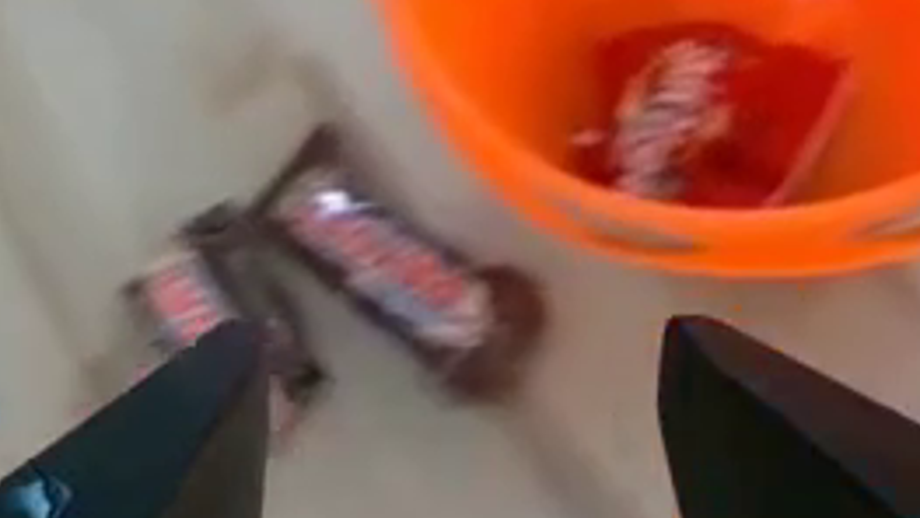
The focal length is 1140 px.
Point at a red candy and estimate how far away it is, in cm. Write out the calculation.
Location: (722, 103)
Endpoints: (599, 89), (819, 146)
Apparent size = √((819 − 599)² + (146 − 89)²) = 227 px
True size ≈ 6.0 cm
Depth = focal length × true size / apparent size = 1140 × 6.0 / 227 = 30.1 cm
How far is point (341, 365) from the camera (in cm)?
33.7
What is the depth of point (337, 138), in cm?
35.7
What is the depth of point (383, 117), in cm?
35.9
